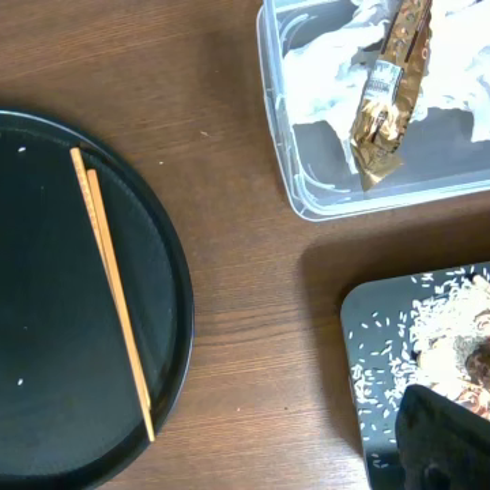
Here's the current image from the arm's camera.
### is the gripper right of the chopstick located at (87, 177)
Yes.

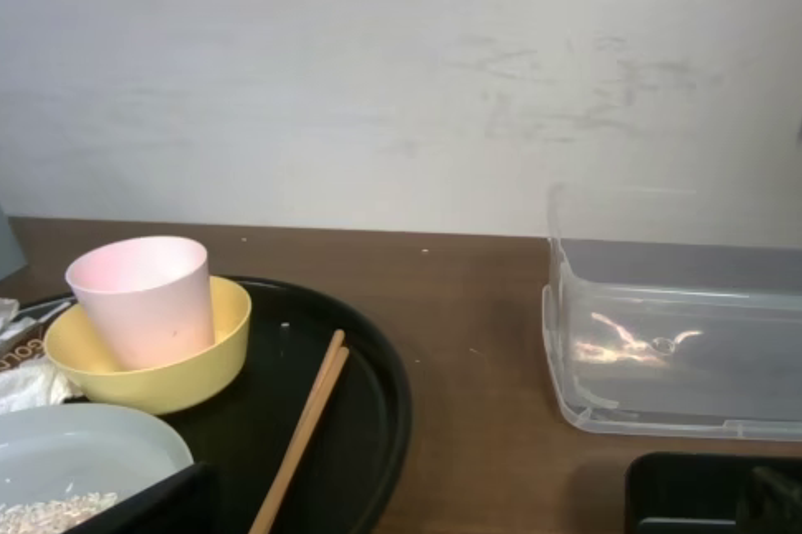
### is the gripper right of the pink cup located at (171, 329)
Yes.

